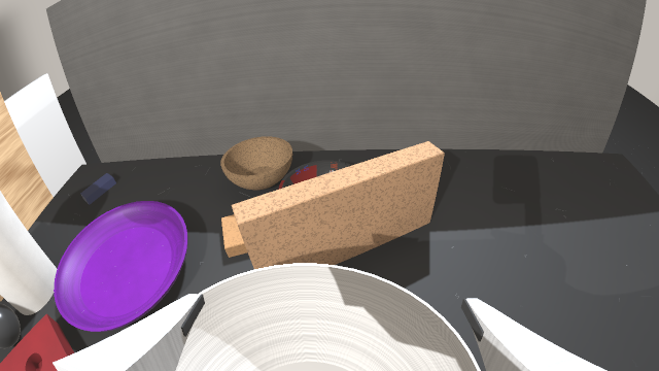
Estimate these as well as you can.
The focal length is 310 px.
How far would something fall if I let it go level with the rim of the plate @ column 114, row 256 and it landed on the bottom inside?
0.021 metres
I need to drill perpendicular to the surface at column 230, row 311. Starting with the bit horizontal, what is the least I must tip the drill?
29°
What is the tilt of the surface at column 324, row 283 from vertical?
24°
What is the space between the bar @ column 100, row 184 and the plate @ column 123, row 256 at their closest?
0.097 metres
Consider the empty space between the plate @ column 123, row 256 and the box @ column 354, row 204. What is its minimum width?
0.075 metres
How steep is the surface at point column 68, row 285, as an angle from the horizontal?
34°
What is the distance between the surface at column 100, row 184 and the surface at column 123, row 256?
0.190 metres
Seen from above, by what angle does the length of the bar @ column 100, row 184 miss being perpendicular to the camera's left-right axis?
32°
